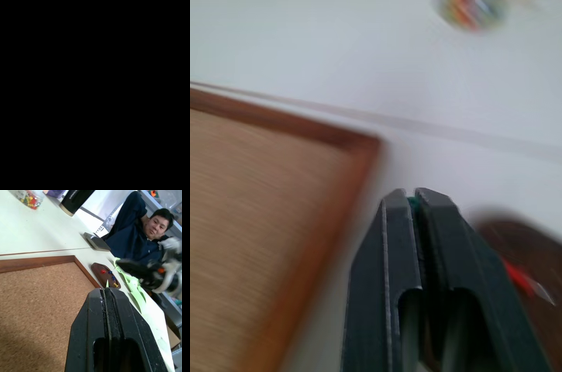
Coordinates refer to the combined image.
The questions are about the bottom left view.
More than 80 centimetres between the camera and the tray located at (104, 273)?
nope
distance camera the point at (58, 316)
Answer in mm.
189 millimetres.
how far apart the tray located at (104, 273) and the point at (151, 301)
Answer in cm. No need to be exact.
Approximately 37 centimetres.
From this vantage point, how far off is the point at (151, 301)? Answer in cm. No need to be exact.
About 68 centimetres from the camera.
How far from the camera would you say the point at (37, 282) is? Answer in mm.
203 millimetres from the camera.
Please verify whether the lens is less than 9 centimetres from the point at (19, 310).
nope
